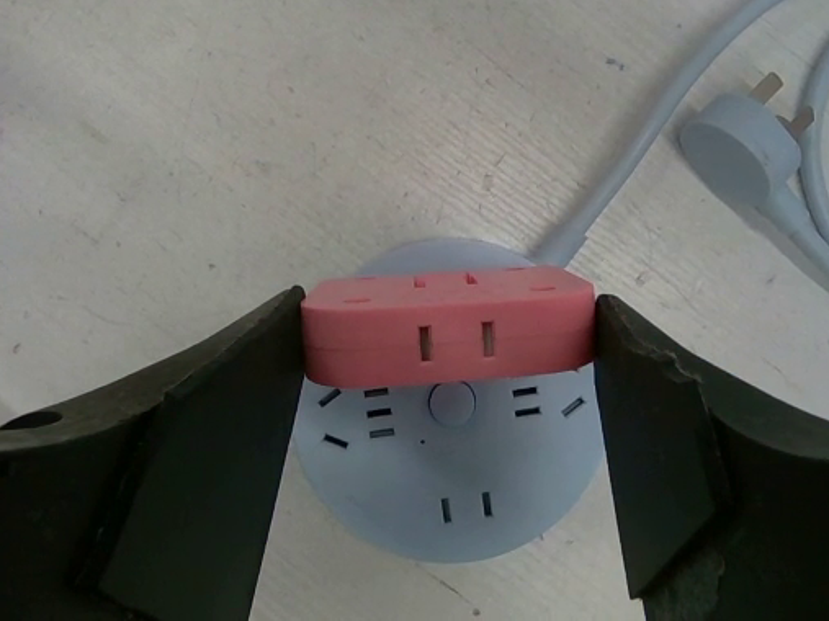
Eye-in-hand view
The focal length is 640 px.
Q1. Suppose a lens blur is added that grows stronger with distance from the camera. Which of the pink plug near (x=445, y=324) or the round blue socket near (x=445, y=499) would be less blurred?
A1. the pink plug

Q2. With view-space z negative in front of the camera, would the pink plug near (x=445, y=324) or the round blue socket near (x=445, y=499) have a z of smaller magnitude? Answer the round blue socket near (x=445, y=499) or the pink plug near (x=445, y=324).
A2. the pink plug

